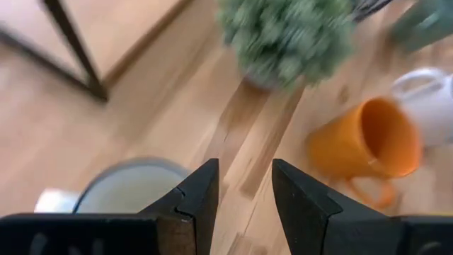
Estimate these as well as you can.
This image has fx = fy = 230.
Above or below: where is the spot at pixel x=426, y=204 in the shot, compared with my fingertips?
below

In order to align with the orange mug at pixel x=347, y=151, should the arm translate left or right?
right

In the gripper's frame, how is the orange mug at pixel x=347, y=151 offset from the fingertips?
right by 4.6 inches, down by 2.0 inches, forward by 5.0 inches

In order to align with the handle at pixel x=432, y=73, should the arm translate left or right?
right

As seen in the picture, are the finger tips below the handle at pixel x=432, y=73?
yes

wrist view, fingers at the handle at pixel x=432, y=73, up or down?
up

